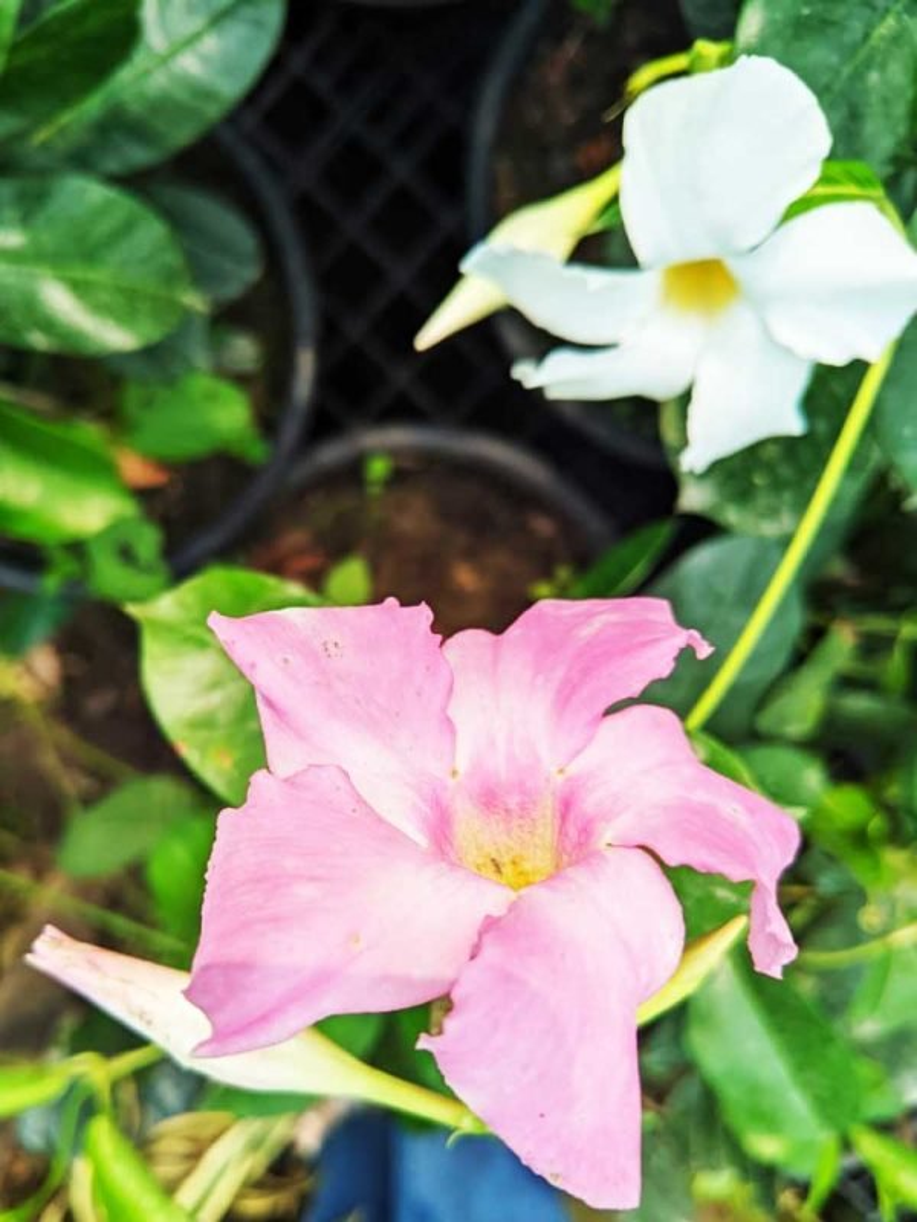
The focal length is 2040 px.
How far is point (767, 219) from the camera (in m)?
0.34
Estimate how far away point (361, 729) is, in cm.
31.9
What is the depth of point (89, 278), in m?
0.44
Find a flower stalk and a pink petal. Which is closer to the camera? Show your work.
Flower stalk: at (798, 543), depth ≈ 40.0 cm
Pink petal: at (567, 1021), depth ≈ 29.2 cm
Compare the depths: 29.2 < 40.0
Answer: pink petal
